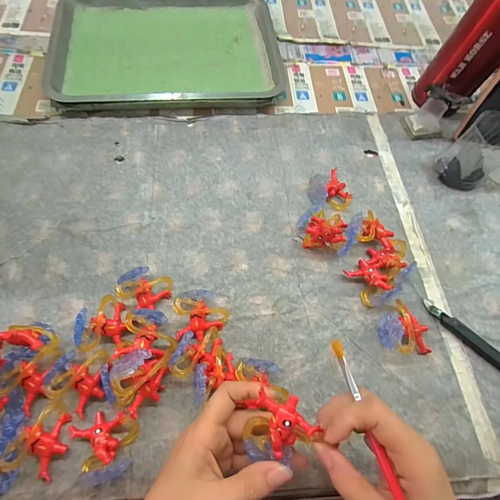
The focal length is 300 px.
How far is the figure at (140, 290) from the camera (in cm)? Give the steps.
Endpoints: (115, 287), (172, 287)
Real size ≈ 6.1 cm
Size in pixels = 172 − 115 = 57 px
Distance from the camera = focal length × real size ÷ size in pixels = 300 × 6.1 ÷ 57 = 32.1 cm
